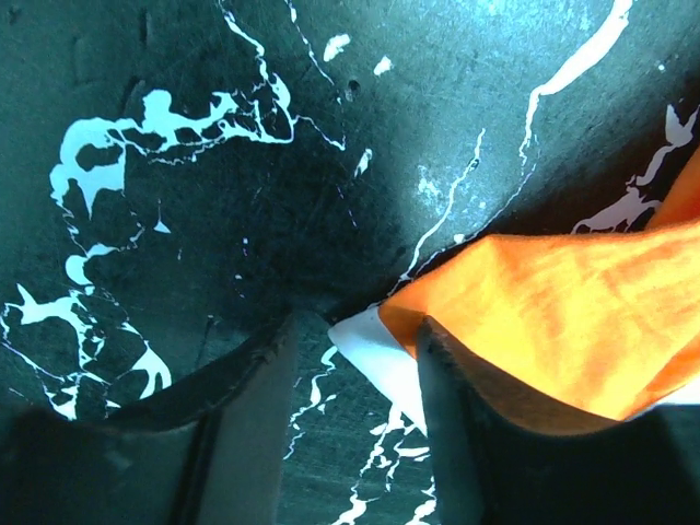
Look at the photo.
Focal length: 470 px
Operator: Guess how far the spot at pixel <266, 475> is from the lens. Report lengths in centimeters.
Robot: 9.7 centimetres
Operator: Camera-to-spot at pixel <85, 107> range? Report lengths in centimeters.
Robot: 11.0 centimetres
Operator: Taking the spot at pixel <462, 411> as the closer one, how much farther is the spot at pixel <185, 252>? Report lengths in centimeters.
Robot: 5.6 centimetres
Operator: How much distance lies between the spot at pixel <185, 252> and the spot at pixel <266, 475>, point to point? Report lengths in centimeters.
Robot: 6.6 centimetres
Operator: depth from camera for the spot at pixel <114, 167>
Report lengths in centimeters.
Robot: 11.8 centimetres
Operator: distance from camera to the spot at pixel <504, 235>? Report lengths in centimeters.
Robot: 13.6 centimetres
